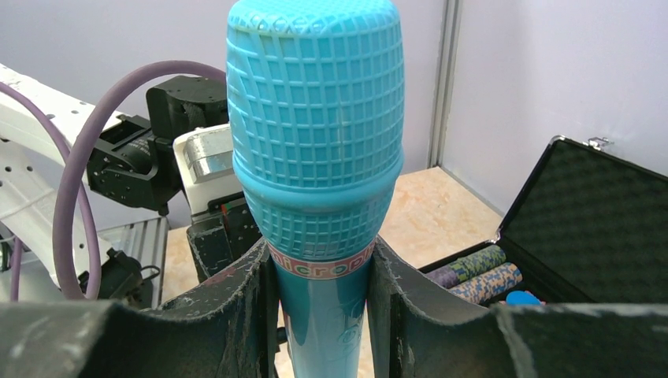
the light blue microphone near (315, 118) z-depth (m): 0.068
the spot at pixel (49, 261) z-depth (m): 0.425
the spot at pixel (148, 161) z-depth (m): 0.303
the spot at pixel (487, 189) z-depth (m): 0.814
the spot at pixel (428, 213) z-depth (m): 0.771
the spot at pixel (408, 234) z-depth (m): 0.713
